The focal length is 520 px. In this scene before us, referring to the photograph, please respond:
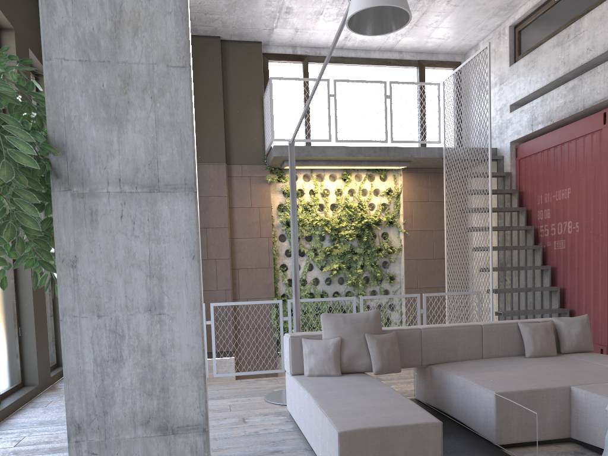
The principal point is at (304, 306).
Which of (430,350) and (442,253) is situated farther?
(442,253)

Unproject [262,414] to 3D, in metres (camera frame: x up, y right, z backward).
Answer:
(-1.04, -0.40, -5.03)

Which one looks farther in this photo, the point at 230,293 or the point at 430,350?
the point at 230,293

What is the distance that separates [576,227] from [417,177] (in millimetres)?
2963

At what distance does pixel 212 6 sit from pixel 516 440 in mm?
6881

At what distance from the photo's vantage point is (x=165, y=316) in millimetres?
1556

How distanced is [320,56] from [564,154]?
168 inches

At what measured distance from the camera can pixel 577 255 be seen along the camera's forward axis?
6.91 m

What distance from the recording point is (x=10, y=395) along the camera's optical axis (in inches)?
226

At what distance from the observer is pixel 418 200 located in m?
9.09

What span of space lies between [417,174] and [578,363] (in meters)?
5.32

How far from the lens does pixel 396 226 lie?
9227mm

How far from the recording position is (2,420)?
5111mm

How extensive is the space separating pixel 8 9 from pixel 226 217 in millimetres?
3791

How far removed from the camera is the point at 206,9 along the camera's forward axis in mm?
7410

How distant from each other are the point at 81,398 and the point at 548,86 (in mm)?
7764

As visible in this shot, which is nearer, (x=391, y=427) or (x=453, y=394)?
(x=391, y=427)

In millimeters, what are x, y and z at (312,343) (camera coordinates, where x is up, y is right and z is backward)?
(-323, 70, -4539)

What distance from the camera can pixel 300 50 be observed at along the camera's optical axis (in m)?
8.73

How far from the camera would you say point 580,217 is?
6.81 metres

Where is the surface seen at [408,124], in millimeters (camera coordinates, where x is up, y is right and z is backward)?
(3203, 1850, -9190)

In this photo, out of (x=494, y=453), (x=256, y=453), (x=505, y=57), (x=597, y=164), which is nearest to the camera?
(x=494, y=453)

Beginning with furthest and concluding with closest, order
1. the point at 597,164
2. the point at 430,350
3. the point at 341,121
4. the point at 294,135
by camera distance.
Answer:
the point at 341,121, the point at 597,164, the point at 294,135, the point at 430,350
